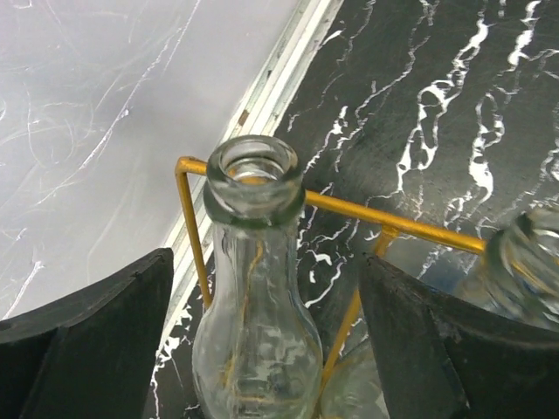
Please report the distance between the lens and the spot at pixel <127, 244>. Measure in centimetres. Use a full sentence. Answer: The spot at pixel <127, 244> lies at roughly 33.5 centimetres from the camera.
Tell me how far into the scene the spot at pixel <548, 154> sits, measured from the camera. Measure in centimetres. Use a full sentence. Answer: Measured from the camera, the spot at pixel <548, 154> is 30.9 centimetres away.
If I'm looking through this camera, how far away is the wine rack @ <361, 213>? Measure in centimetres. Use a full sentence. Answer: The wine rack @ <361, 213> has a depth from the camera of 13.5 centimetres.
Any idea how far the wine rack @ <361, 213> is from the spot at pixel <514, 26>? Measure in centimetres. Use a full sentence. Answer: The distance from the wine rack @ <361, 213> to the spot at pixel <514, 26> is 28.4 centimetres.
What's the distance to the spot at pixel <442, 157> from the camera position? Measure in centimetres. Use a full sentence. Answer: From where the picture was taken, the spot at pixel <442, 157> is about 32.5 centimetres away.
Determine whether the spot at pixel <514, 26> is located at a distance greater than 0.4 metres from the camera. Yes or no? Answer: no
